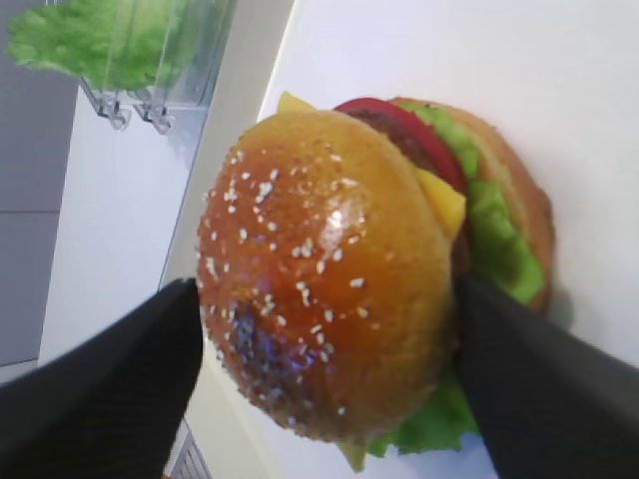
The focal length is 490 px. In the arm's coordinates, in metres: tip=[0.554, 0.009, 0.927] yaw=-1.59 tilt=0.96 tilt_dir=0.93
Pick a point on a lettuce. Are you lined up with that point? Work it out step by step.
Lettuce: at (499, 249)
Where the gripper would land if it went straight down: (324, 329)
Error right in the image ~ 0.024 m
Error up in the image ~ 0.020 m
Image right, in the arm's axes = (cos(yaw), sin(yaw)) = (cos(-1.59), sin(-1.59)) = (-0.019, -1.000)
Image up, in the arm's axes = (-sin(yaw), cos(yaw)) = (1.000, -0.019)
Move = error right * image right + error up * image up = 0.024 * (-0.019, -1.000) + 0.020 * (1.000, -0.019) = (0.020, -0.024) m
Goal = tip + move = (0.554, 0.009) + (0.020, -0.024) = (0.574, -0.015) m
Length of the move = sqrt(0.020**2 + (-0.024)**2) = 0.031 m
Lined up (within 0.02 m)? 0.031 >= 0.02, so no
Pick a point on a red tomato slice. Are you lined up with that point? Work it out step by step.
Red tomato slice: at (412, 125)
Where the gripper would land if it went straight down: (324, 329)
Error right in the image ~ 0.009 m
Error up in the image ~ 0.055 m
Image right, in the arm's axes = (cos(yaw), sin(yaw)) = (cos(-1.59), sin(-1.59)) = (-0.019, -1.000)
Image up, in the arm's axes = (-sin(yaw), cos(yaw)) = (1.000, -0.019)
Move = error right * image right + error up * image up = 0.009 * (-0.019, -1.000) + 0.055 * (1.000, -0.019) = (0.055, -0.010) m
Goal = tip + move = (0.554, 0.009) + (0.055, -0.010) = (0.609, -0.001) m
Length of the move = sqrt(0.055**2 + (-0.010)**2) = 0.056 m
Lined up (within 0.02 m)? 0.056 >= 0.02, so no
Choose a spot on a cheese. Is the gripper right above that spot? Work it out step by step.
Cheese: at (444, 200)
Where the gripper would land if it went straight down: (324, 329)
Error right in the image ~ 0.029 m
Error up in the image ~ 0.031 m
Image right, in the arm's axes = (cos(yaw), sin(yaw)) = (cos(-1.59), sin(-1.59)) = (-0.019, -1.000)
Image up, in the arm's axes = (-sin(yaw), cos(yaw)) = (1.000, -0.019)
Move = error right * image right + error up * image up = 0.029 * (-0.019, -1.000) + 0.031 * (1.000, -0.019) = (0.030, -0.030) m
Goal = tip + move = (0.554, 0.009) + (0.030, -0.030) = (0.584, -0.021) m
Length of the move = sqrt(0.030**2 + (-0.030)**2) = 0.042 m
Lined up (within 0.02 m)? 0.042 >= 0.02, so no
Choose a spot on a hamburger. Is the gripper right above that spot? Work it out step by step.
Hamburger: at (300, 259)
Where the gripper would land if it went straight down: (324, 329)
Error right in the image ~ 0.016 m (measured in the arm's xy plane; from this camera angle, the point appears left of the landing spot)
Error up in the image ~ 0.016 m
Image right, in the arm's axes = (cos(yaw), sin(yaw)) = (cos(-1.59), sin(-1.59)) = (-0.019, -1.000)
Image up, in the arm's axes = (-sin(yaw), cos(yaw)) = (1.000, -0.019)
Move = error right * image right + error up * image up = 0.016 * (-0.019, -1.000) + 0.016 * (1.000, -0.019) = (0.016, -0.016) m
Goal = tip + move = (0.554, 0.009) + (0.016, -0.016) = (0.570, -0.007) m
Length of the move = sqrt(0.016**2 + (-0.016)**2) = 0.023 m
Lined up (within 0.02 m)? 0.023 >= 0.02, so no
